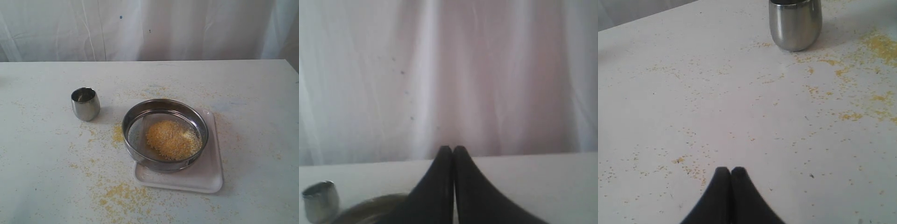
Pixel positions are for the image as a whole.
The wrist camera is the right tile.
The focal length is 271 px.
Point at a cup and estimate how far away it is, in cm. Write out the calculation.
Position in the image: (795, 20)
Edge pixels: (769, 23), (822, 23)
Size in the image = 822 − 769 = 53 px
Actual size ≈ 7.2 cm
Depth = focal length × actual size ÷ size in the image = 271 × 7.2 ÷ 53 = 36.8 cm
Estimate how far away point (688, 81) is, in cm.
42.4
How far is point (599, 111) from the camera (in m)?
0.422
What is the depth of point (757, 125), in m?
0.318
